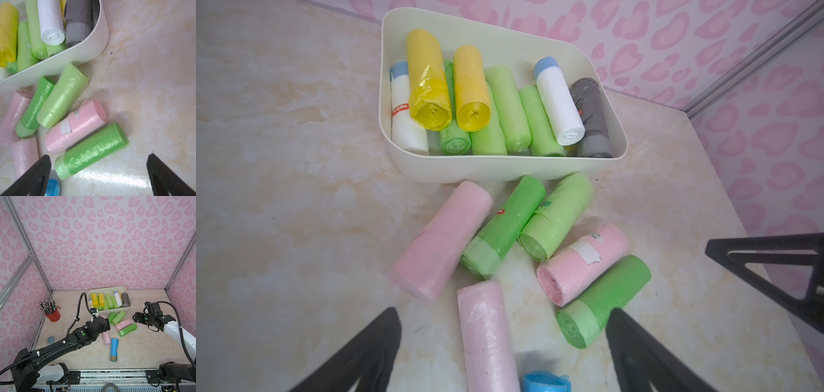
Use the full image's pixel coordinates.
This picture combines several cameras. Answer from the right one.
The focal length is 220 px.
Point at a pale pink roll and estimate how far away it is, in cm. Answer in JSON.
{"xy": [488, 339], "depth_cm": 21.1}
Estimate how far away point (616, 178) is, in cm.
42.6
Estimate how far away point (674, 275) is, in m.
0.371
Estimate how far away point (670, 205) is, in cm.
44.2
